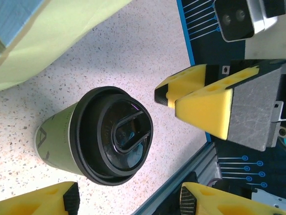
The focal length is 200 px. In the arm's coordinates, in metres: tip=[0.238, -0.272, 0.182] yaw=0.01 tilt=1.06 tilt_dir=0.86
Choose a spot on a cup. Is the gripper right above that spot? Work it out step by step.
Cup: at (98, 136)
Where the gripper would land: (5, 176)
Offset right in the picture ≈ 0.019 m
Offset up in the picture ≈ 0.035 m
Picture right, in the arm's axes = (cos(yaw), sin(yaw)) = (cos(0.01), sin(0.01)) = (1.000, 0.010)
Picture up, in the arm's axes = (-sin(yaw), cos(yaw)) = (-0.010, 1.000)
Move = offset right × picture right + offset up × picture up = 0.019 × (1.000, 0.010) + 0.035 × (-0.010, 1.000) = (0.019, 0.035) m
Target = tip + move = (0.238, -0.272) + (0.019, 0.035) = (0.257, -0.237) m
Distance to move = √(0.019² + 0.035²) = 0.040 m
Lined up (within 0.02 m)? 0.040 ≥ 0.02, so no
